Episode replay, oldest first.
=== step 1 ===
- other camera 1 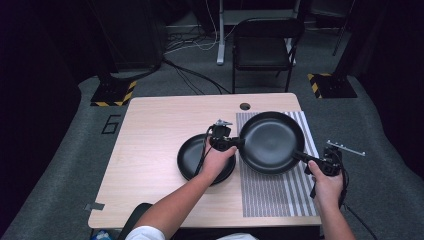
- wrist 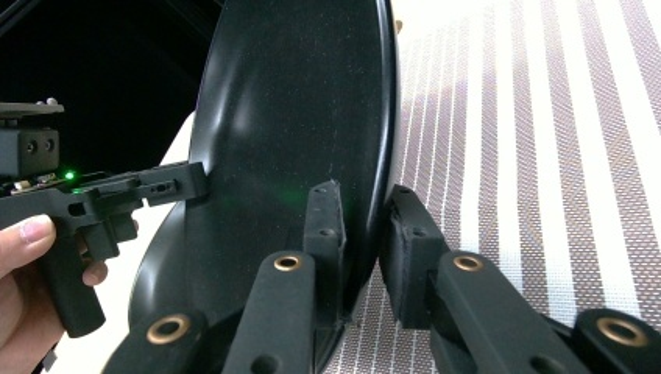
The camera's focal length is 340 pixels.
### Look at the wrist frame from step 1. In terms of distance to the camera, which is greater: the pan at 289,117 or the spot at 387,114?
the pan at 289,117

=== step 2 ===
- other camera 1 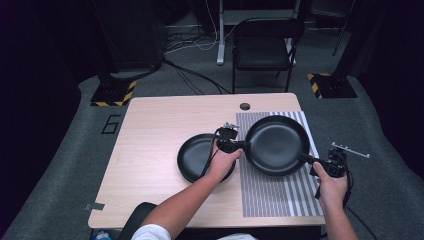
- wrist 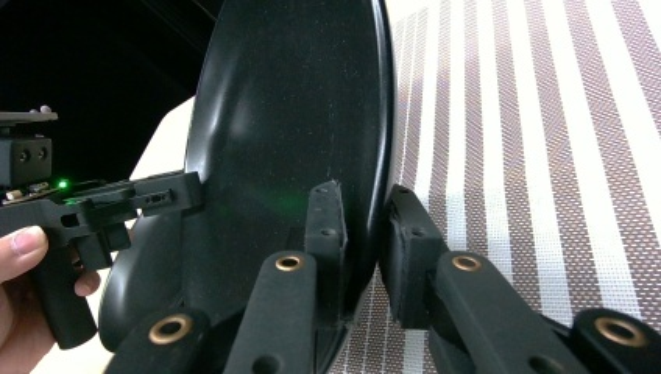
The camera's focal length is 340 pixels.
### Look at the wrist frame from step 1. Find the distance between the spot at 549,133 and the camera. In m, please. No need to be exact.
0.21 metres

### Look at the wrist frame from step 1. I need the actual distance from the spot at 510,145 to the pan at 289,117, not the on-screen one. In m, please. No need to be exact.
0.15 metres

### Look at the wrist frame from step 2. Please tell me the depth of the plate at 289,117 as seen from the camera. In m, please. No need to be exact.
0.18 metres

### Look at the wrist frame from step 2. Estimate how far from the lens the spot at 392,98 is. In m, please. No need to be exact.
0.08 metres

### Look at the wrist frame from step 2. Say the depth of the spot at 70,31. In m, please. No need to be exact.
1.27 metres

